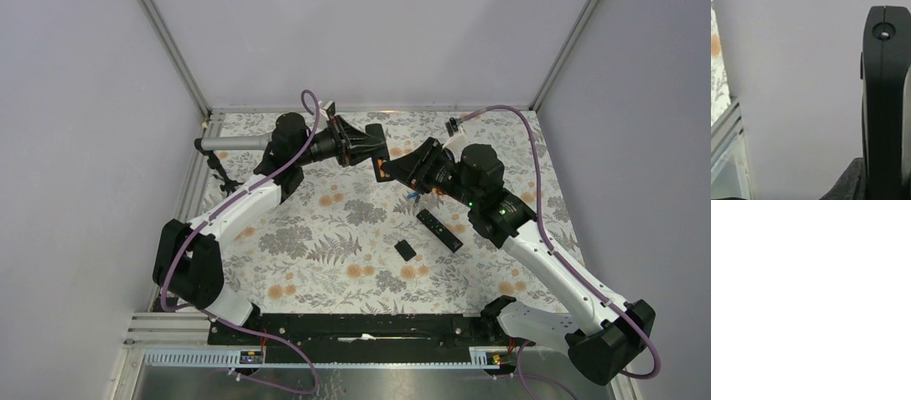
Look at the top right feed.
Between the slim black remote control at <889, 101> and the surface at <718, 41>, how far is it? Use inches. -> 27.9 inches
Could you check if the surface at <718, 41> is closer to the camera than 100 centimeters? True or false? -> True
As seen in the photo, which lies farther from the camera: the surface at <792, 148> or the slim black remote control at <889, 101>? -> The surface at <792, 148>
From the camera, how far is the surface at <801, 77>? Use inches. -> 31.7 inches
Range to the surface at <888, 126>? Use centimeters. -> 9.5 centimeters
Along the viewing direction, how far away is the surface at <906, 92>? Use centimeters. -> 9.2 centimeters
